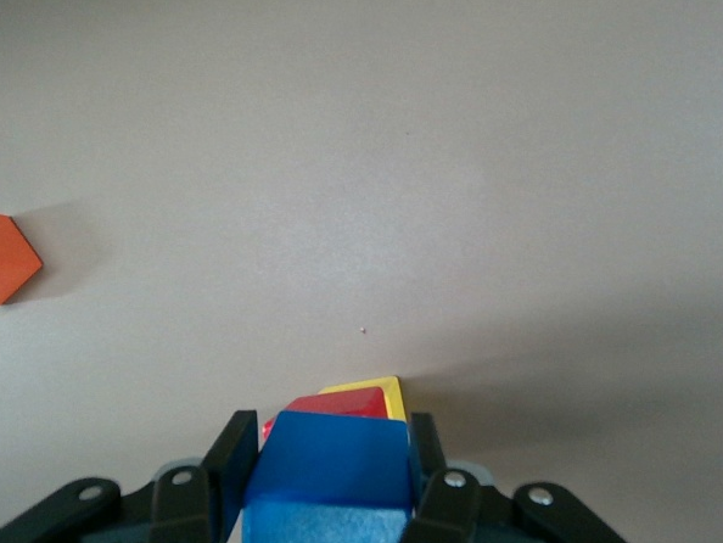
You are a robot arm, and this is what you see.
Depth reading at the spot at <200, 386> (inches)?
Approximately 12.6 in.
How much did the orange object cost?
I can't tell its price from the photo.
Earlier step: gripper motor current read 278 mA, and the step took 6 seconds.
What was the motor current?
The motor current was 278 mA.
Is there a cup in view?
No, there's no cup.
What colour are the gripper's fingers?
Black
I'd like the distance from the camera to the blue block @ <335, 463>. Give it in inches.
Approximately 5.9 in.
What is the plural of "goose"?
Geese
